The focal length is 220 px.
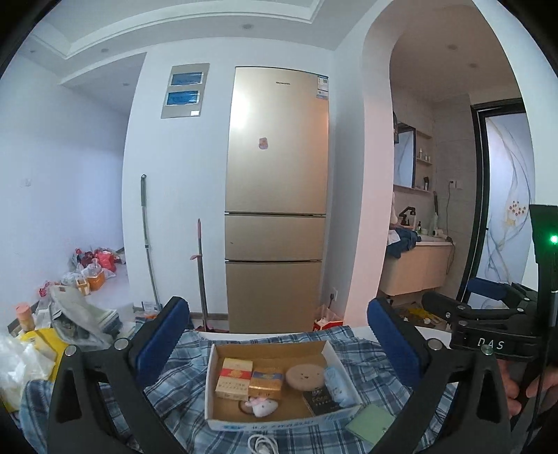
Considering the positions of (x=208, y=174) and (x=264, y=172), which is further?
(x=208, y=174)

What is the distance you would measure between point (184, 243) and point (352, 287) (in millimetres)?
1256

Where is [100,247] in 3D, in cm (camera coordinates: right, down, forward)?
(-262.1, 17.8, 233.8)

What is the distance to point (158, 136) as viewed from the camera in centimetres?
132.6

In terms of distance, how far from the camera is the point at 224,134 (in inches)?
55.70

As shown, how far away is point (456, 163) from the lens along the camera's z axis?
1.440 metres

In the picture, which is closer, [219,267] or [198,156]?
[198,156]

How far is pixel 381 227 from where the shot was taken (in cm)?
126.7

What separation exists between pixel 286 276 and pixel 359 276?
0.521 metres

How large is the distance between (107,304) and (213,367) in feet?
6.694

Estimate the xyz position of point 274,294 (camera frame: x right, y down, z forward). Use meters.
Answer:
(-0.022, 0.324, 1.160)

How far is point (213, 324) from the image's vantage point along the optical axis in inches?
62.34

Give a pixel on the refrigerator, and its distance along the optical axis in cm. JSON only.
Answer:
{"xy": [277, 140], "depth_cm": 100.0}

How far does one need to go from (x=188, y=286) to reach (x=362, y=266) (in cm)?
133.1

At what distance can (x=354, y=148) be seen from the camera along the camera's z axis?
1.266m

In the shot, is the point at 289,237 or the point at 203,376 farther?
the point at 289,237

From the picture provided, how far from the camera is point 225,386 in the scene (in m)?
0.287

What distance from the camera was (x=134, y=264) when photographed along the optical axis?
1.491 metres
